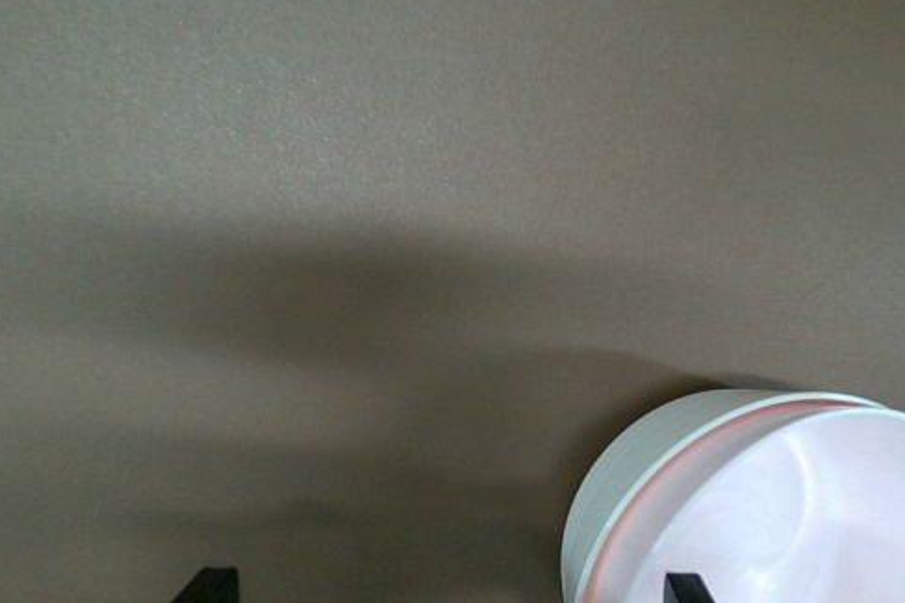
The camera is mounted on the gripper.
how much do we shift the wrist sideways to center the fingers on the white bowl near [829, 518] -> 11.4 cm to the right
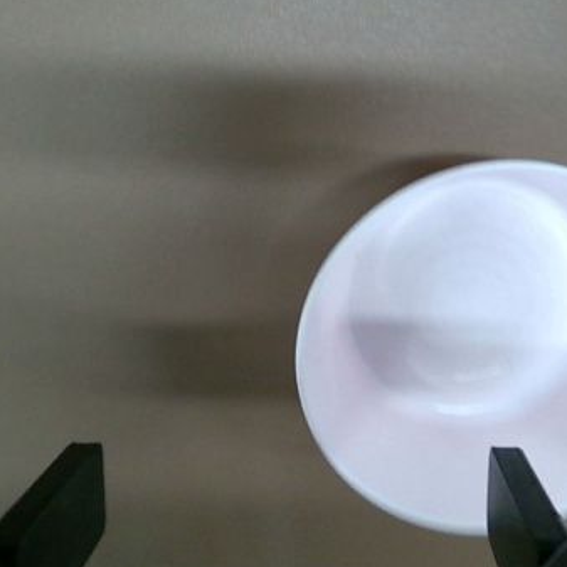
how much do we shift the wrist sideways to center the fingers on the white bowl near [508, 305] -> 7.2 cm to the right
